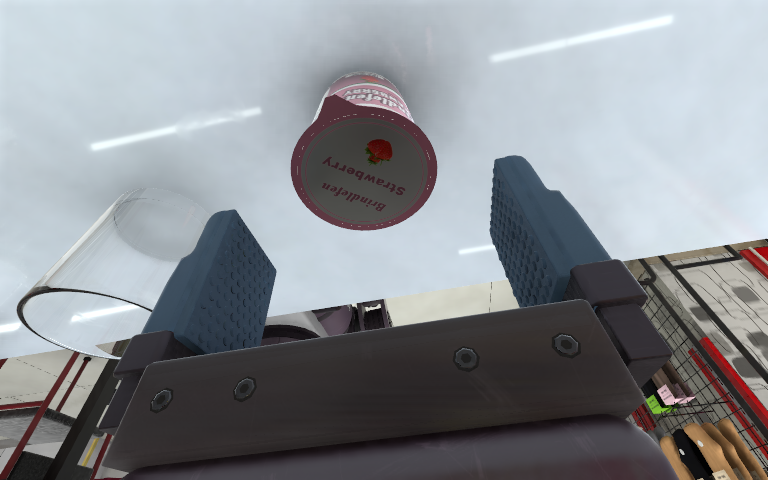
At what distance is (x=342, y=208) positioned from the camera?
16.8cm

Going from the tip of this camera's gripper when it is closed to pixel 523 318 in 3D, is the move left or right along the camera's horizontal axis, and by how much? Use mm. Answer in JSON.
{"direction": "right", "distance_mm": 32}

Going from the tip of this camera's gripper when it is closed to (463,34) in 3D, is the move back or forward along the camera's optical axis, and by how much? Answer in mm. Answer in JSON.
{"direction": "forward", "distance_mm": 43}

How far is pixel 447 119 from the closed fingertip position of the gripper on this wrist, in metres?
0.113

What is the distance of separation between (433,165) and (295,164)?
0.063 m

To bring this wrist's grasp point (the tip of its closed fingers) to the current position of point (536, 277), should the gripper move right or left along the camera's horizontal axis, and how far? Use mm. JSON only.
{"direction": "right", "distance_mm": 48}

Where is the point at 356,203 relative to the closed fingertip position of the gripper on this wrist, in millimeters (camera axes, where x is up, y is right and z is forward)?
(11, -9, 35)

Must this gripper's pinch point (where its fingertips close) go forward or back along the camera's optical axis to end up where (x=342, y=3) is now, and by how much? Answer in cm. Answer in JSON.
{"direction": "forward", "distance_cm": 3.1}

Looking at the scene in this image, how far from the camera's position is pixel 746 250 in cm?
145.1

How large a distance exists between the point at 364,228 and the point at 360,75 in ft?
0.269

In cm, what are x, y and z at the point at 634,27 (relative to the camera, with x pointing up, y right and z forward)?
(11.4, 13.5, 17.7)

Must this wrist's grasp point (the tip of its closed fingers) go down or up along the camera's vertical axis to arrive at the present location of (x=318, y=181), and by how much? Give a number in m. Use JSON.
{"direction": "up", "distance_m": 0.020}

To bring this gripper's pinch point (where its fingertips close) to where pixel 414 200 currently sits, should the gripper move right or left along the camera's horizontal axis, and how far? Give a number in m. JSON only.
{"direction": "right", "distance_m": 0.021}

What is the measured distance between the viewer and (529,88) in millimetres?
197

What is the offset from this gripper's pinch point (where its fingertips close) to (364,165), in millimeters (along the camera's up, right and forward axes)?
(27, -4, 19)

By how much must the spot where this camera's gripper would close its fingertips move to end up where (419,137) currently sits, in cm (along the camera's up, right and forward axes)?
(3.7, 2.1, 1.1)

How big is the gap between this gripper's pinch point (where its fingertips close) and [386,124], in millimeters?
42

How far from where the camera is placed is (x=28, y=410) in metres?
1.406

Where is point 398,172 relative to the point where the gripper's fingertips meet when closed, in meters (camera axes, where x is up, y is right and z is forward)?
(0.025, 0.012, 0.023)

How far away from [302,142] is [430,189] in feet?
0.210
